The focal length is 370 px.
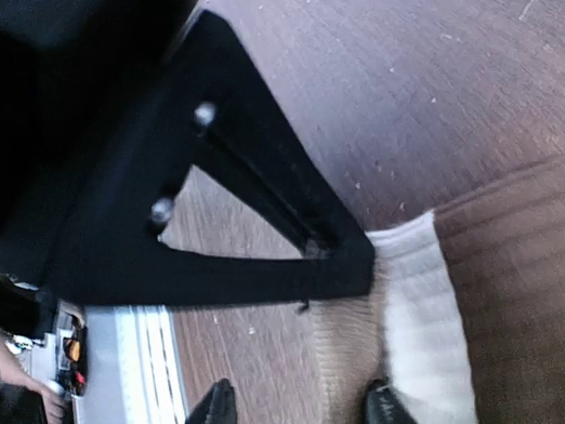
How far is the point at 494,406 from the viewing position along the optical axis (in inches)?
2.65

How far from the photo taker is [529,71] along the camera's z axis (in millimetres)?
73

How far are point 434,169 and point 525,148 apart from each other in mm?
27

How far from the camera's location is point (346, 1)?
5.40 inches

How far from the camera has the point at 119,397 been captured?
0.982 feet

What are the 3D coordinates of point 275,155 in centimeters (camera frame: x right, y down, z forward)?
(-0.2, -1.3, 8.2)

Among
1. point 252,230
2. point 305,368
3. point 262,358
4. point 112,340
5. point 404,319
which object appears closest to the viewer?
point 404,319

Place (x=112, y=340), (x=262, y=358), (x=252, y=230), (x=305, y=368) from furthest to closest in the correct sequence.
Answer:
(x=112, y=340) > (x=252, y=230) > (x=262, y=358) > (x=305, y=368)

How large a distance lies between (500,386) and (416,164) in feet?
0.210

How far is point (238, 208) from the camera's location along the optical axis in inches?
6.94

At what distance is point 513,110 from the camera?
3.02 inches

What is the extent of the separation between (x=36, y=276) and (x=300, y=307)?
0.097 meters

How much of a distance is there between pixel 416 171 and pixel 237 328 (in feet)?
0.345

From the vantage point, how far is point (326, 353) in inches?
3.89

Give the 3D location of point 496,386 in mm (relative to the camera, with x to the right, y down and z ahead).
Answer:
(49, 41, 68)

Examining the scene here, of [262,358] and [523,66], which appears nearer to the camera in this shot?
[523,66]

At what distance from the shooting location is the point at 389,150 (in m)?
0.109

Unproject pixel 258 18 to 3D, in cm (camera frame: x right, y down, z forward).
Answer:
(-1.6, -11.8, 20.3)

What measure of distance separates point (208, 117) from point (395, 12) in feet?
0.292

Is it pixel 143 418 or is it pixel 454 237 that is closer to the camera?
pixel 454 237

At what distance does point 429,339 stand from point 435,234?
0.090 ft

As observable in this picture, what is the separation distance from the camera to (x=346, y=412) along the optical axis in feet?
0.299

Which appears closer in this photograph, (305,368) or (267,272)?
(267,272)
